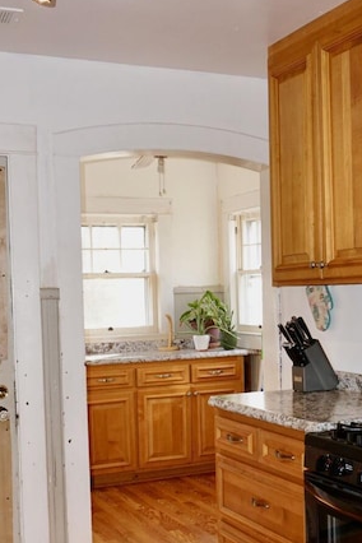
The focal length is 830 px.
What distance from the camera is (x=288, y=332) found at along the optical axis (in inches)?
147

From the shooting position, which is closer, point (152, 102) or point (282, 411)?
point (282, 411)

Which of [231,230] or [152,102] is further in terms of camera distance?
[231,230]

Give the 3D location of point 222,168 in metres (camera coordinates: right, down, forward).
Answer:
(0.36, -0.87, 7.22)

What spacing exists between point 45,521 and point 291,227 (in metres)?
1.84

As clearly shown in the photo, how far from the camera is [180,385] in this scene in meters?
6.16

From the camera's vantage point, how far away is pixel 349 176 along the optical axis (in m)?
3.27

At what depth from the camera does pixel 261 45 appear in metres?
3.87

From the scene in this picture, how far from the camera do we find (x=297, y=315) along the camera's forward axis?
166 inches

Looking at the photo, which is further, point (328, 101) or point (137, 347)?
point (137, 347)

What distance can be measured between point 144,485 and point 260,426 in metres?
2.99

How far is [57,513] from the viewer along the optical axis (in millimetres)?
3990

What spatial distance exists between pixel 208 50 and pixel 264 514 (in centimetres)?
213

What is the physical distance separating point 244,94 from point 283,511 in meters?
2.31

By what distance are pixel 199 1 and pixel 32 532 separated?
2.51 metres

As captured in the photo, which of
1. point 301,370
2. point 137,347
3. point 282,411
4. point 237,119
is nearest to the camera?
point 282,411

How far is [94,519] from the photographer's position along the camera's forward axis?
5.11 meters

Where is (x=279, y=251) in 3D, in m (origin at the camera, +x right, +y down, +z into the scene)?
(0.45, -0.09, 3.75)

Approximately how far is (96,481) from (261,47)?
337 cm

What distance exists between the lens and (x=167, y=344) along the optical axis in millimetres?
6779

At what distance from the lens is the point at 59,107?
410cm

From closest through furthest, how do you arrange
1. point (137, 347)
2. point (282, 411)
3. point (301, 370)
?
point (282, 411) → point (301, 370) → point (137, 347)

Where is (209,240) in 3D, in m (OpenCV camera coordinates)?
(0.25, -0.26, 7.17)
